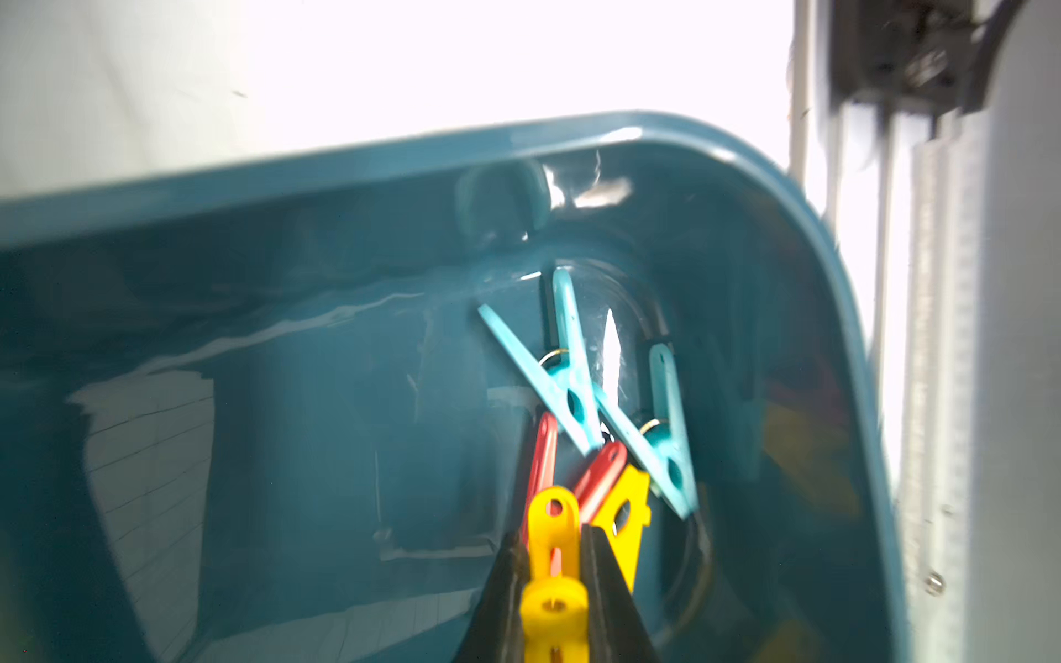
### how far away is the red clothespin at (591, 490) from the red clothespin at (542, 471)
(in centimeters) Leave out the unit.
1.7

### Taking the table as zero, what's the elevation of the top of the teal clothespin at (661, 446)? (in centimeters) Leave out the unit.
1.6

